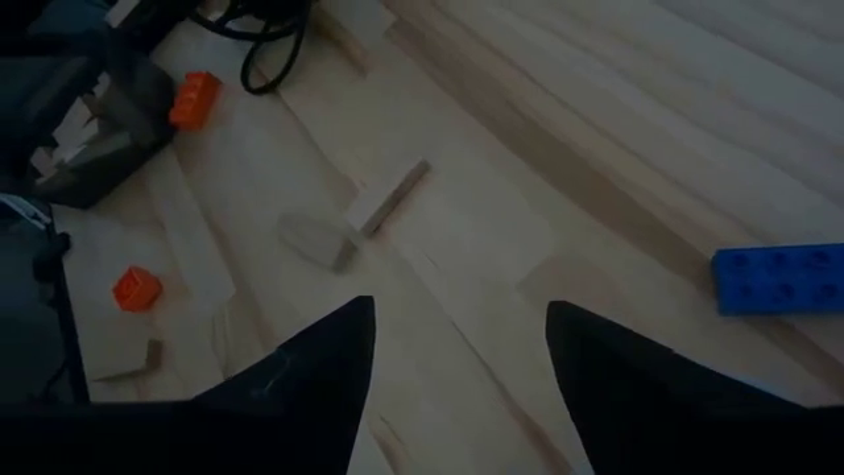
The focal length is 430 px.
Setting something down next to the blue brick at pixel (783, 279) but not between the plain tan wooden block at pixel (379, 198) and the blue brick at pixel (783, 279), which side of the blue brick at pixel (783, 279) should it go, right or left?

Right.

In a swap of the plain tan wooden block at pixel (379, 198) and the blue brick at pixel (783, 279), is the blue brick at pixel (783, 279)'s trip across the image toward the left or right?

Left.

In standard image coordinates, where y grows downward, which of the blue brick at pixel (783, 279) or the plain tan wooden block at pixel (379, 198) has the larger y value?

The blue brick.

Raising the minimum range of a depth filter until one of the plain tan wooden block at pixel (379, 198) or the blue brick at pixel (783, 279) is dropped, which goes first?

The blue brick.

